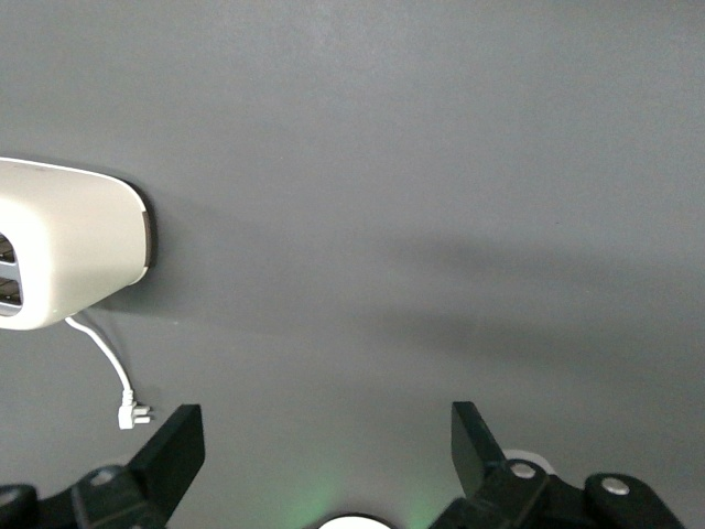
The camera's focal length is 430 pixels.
Operator: Estimate depth: the white rounded appliance at (66, 254). In centimeters, please.
Robot: 38.7 cm
Operator: From where this photo was taken, how far away is the spot at pixel (425, 501)? In centimeters, please.
Robot: 59.6 cm
Operator: Need to know the nearer one: the spot at pixel (659, 324) or the spot at pixel (543, 499).
Robot: The spot at pixel (543, 499)
Operator: Estimate depth: the spot at pixel (465, 53). In centimeters, please.
Robot: 41.2 cm
Operator: Taking depth into account, what's the distance between the spot at pixel (543, 499) and the white rounded appliance at (66, 254)? In centimeters, please.
Robot: 42.9 cm
Operator: what depth is the spot at pixel (49, 330) at
In centimeters, please.
Robot: 59.1 cm
Operator: What is the depth value of the spot at pixel (252, 226)? In centimeters, please.
Robot: 50.0 cm
Operator: What's the distance to the spot at pixel (427, 324) from the camera position? In centimeters, please.
Robot: 51.0 cm
